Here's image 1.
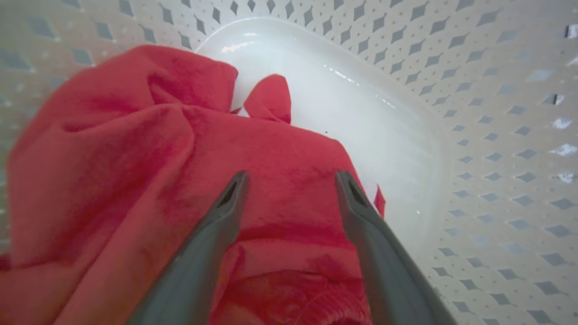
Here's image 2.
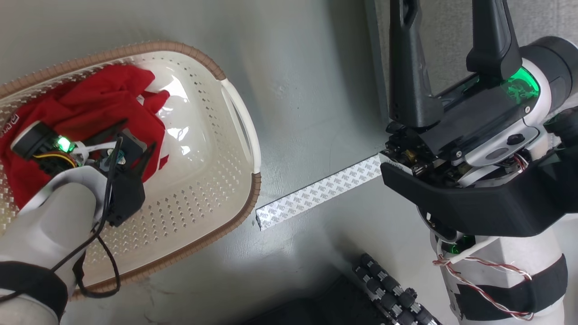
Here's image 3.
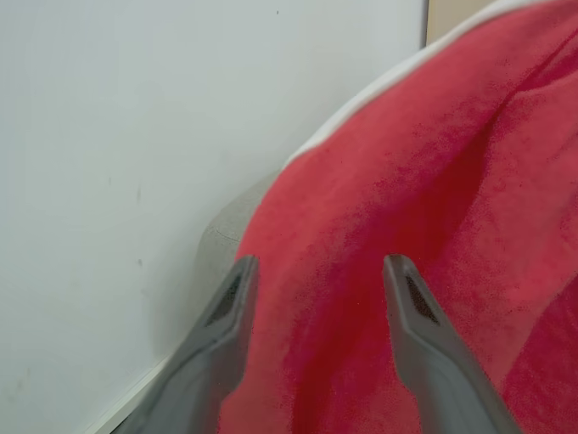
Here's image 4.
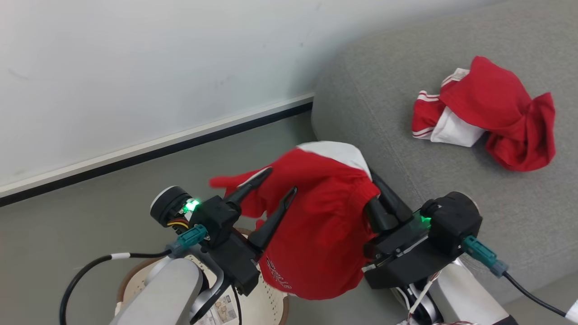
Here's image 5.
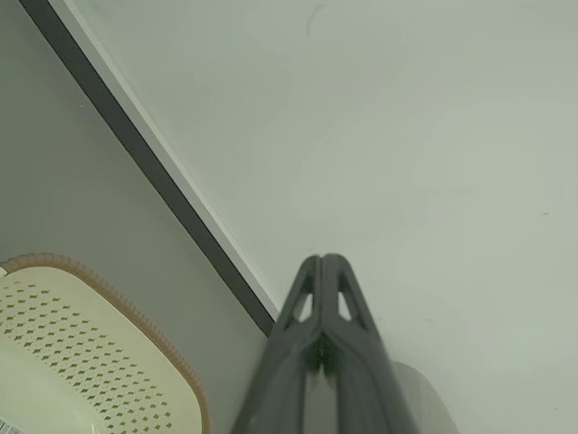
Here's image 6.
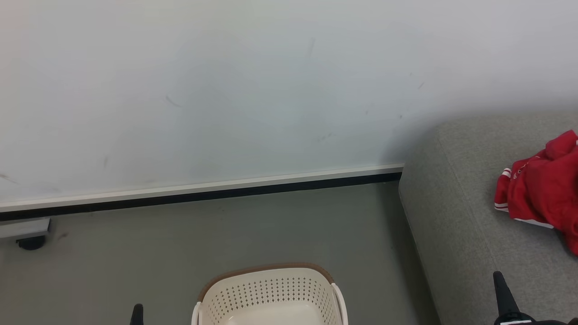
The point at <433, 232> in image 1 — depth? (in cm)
14.0 cm
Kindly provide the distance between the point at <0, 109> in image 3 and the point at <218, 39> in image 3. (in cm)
33.3 cm
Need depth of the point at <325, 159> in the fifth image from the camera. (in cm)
63.9 cm
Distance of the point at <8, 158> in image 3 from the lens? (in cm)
42.3 cm
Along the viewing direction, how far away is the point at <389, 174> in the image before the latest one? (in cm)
64.4 cm
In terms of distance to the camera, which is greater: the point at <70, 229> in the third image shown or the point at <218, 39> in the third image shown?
the point at <218, 39> in the third image shown
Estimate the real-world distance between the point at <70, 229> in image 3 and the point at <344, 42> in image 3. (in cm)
72.4 cm
